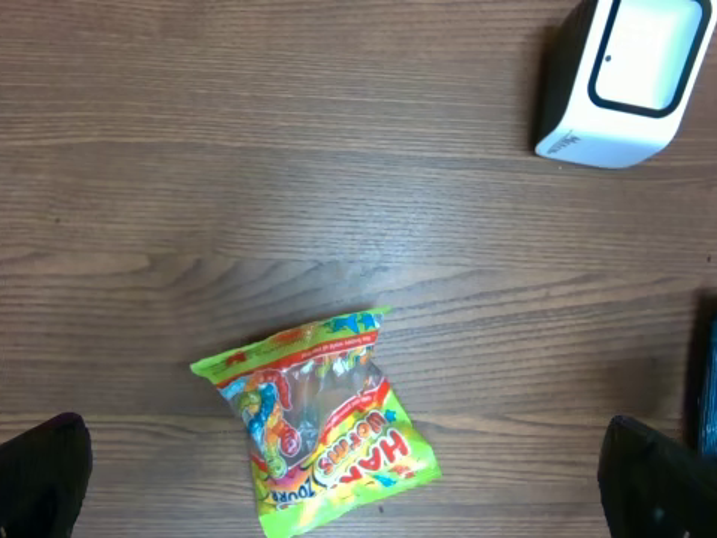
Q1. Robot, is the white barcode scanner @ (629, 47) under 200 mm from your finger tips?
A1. No

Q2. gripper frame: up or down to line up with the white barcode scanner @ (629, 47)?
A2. Up

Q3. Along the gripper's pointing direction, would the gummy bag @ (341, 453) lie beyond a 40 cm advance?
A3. No

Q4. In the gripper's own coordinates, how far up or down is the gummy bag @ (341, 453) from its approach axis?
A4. Down by 197 mm

